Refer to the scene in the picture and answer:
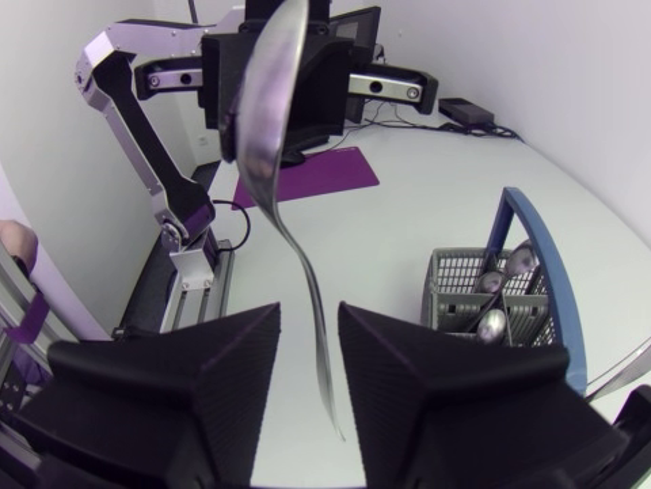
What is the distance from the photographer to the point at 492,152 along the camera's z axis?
783 millimetres

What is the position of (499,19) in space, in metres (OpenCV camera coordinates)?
(0.596, -0.735, 0.700)

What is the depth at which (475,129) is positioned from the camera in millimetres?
925

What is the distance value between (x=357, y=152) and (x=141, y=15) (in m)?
2.304

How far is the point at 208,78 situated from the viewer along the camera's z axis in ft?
0.401

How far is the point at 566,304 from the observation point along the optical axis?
14.2 centimetres

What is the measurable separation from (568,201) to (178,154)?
2.815 meters

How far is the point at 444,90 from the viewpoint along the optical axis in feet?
4.156

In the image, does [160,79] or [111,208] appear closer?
[160,79]

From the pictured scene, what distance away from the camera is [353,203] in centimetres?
65.2

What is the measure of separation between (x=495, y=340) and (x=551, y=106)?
0.802m

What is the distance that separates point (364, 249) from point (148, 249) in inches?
70.17

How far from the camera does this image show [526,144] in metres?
0.816

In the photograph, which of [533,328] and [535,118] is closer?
[533,328]

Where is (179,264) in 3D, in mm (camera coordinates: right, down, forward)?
(-223, 32, 437)

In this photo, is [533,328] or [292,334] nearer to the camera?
[533,328]

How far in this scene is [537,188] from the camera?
2.023 ft

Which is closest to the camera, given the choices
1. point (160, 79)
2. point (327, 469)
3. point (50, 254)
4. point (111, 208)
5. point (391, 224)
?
point (160, 79)

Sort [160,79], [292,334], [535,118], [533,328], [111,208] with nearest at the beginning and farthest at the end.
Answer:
1. [160,79]
2. [533,328]
3. [292,334]
4. [535,118]
5. [111,208]

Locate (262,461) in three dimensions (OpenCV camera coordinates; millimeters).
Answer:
(-66, 241, 275)

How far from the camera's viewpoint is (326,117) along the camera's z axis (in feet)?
0.460

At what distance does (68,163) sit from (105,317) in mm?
825

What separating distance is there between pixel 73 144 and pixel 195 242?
1338mm
